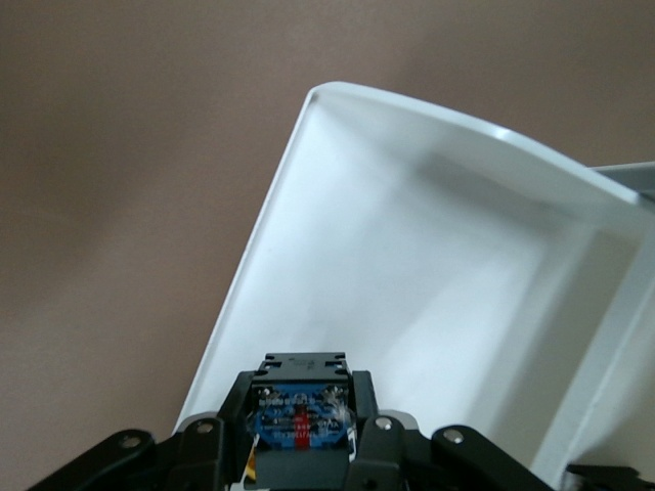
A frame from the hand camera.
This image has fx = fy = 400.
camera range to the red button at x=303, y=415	134 mm
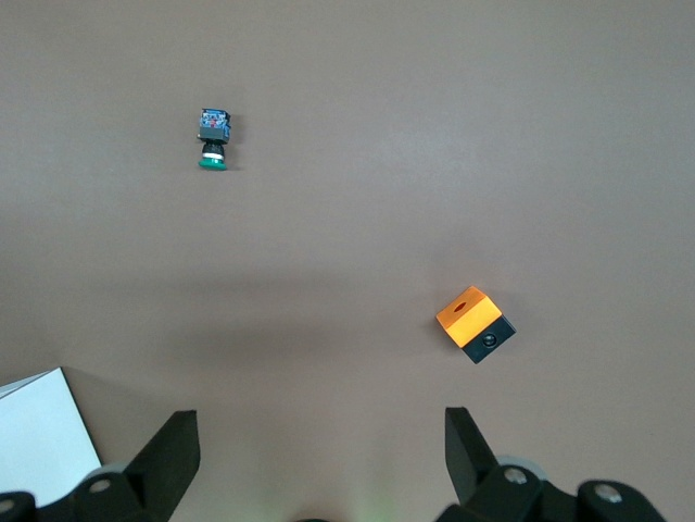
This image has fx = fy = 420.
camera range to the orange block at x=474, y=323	557 mm
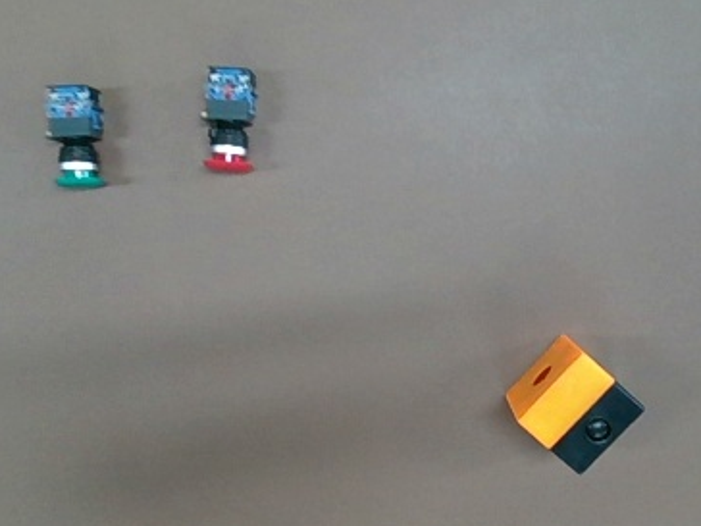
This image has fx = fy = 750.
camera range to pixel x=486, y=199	607 mm
